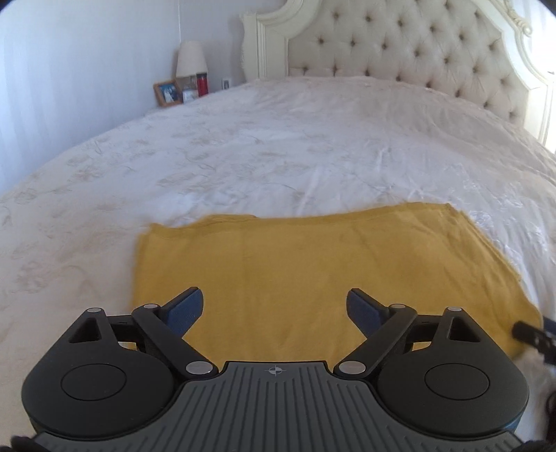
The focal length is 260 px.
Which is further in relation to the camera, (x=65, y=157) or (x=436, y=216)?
(x=65, y=157)

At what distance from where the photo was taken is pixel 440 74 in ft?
2.719

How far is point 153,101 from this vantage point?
4.264 ft

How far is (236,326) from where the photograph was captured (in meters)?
0.185

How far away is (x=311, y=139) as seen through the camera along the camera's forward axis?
1.680 ft

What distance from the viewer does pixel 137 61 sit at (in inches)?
42.56

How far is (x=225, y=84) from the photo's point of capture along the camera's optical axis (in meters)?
1.385

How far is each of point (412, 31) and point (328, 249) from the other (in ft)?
3.916

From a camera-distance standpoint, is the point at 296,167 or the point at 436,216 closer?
the point at 436,216

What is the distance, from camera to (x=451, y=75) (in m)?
0.803

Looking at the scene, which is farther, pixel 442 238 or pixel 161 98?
pixel 161 98

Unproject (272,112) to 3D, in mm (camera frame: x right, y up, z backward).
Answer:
(-5, 350, -698)

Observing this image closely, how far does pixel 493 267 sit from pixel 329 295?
0.206m

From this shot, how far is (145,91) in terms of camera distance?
48.37 inches

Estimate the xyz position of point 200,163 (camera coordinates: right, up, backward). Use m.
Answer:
(-0.125, 0.118, -0.415)

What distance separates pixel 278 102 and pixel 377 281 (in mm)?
761

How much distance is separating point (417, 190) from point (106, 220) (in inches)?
17.94
